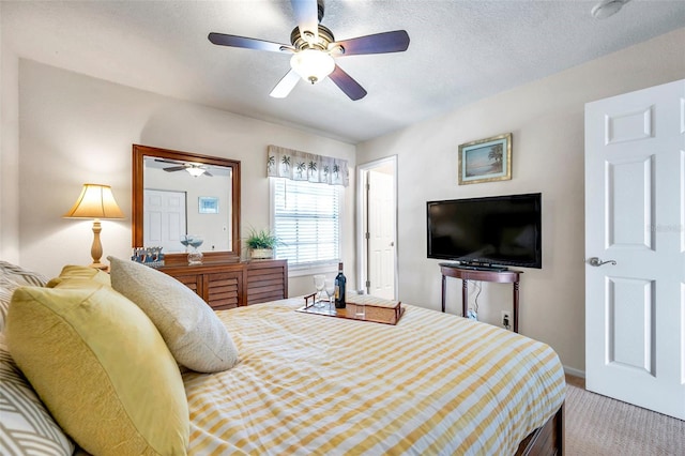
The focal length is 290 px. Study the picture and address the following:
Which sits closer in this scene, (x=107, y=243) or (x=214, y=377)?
(x=214, y=377)

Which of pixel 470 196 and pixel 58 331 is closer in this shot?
pixel 58 331

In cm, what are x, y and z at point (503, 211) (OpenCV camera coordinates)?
(151, -16, 271)

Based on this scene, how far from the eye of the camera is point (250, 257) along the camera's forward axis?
336 centimetres

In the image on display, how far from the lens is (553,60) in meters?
2.37

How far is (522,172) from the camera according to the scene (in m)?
2.80

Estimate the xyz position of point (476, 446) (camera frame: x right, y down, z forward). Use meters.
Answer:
(0.39, 0.63, 0.84)

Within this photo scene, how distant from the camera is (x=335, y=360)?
1.13 meters

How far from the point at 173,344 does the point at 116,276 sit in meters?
0.29

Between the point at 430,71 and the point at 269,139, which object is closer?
the point at 430,71

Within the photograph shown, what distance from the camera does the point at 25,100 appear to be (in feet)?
7.50

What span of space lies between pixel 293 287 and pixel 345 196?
1.58 meters

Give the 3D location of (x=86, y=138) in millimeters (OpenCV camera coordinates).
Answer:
(-2237, -780, 2520)

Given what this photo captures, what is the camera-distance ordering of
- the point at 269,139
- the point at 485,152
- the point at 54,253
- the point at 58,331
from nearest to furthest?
the point at 58,331 < the point at 54,253 < the point at 485,152 < the point at 269,139

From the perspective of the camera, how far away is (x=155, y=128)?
2.87m

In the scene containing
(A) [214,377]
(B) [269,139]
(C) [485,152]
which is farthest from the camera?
(B) [269,139]

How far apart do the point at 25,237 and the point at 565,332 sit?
4546 millimetres

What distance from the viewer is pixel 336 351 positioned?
122 cm

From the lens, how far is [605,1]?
1.74 metres

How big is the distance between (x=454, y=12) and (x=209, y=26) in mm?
1602

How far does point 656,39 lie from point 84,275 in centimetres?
376

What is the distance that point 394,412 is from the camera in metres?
0.80

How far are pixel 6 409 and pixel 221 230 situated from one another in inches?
114
